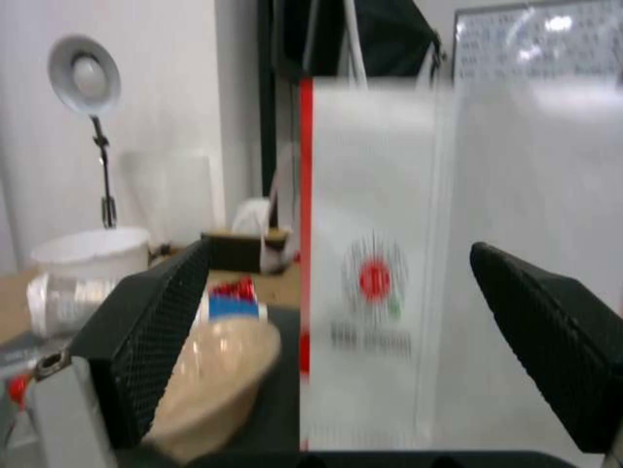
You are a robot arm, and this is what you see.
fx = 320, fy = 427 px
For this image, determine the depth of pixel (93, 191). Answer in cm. 103.1
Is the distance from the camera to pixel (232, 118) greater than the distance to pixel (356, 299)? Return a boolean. True
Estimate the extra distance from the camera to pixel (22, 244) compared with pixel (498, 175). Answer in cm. 99.5
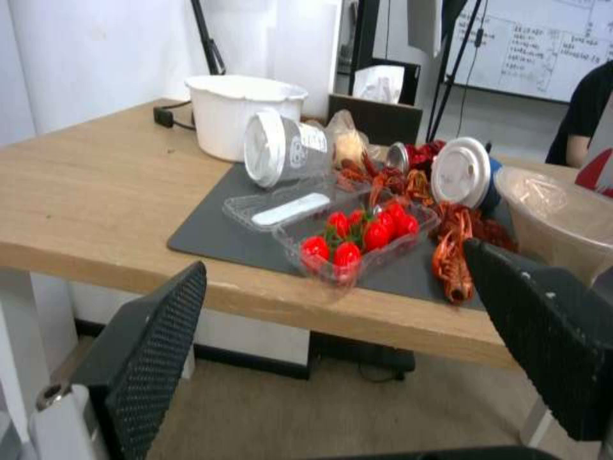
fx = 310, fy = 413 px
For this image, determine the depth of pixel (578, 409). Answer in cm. 6.9
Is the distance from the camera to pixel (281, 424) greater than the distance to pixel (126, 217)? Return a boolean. True
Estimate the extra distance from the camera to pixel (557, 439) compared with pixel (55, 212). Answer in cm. 76.5
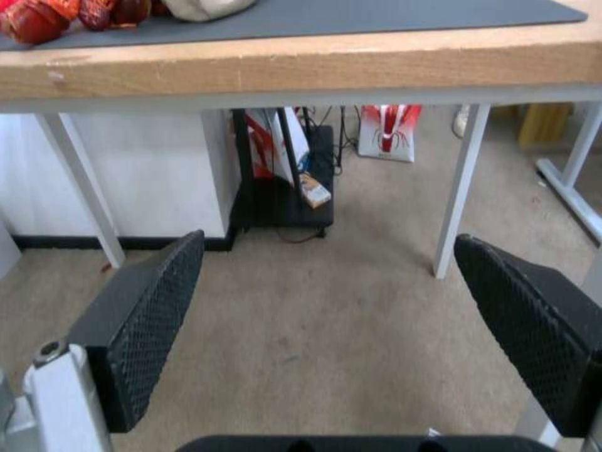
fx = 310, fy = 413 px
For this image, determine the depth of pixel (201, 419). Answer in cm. 78.8
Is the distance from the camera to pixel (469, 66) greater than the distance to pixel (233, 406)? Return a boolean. False
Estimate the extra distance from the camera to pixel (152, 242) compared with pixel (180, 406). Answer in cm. 38.5
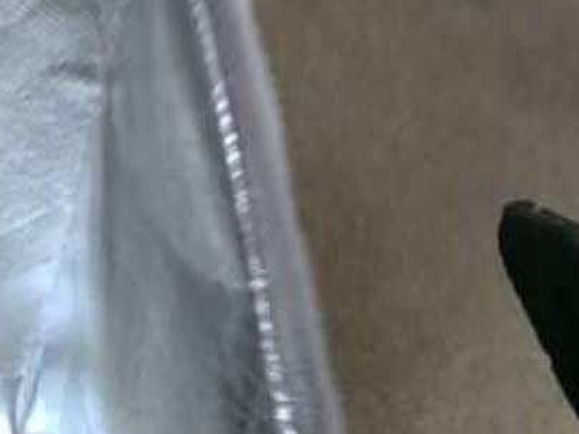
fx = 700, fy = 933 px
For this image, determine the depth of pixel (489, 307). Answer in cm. 47.9
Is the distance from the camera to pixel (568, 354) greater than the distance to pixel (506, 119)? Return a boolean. False
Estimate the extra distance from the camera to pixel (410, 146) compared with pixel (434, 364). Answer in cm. 7.0
